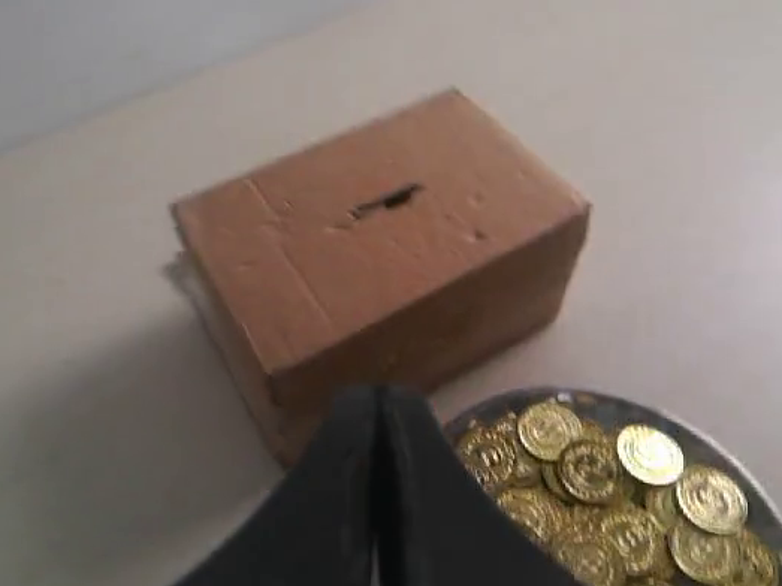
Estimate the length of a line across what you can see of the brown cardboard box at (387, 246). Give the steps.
True size: about 15.6 cm
Opposite edges: (333, 140), (453, 374)
Apparent size = sqrt((453 - 333)^2 + (374 - 140)^2) = 263 px
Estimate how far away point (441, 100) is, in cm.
46.5
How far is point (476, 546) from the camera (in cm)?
7.3
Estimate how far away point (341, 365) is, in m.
0.354
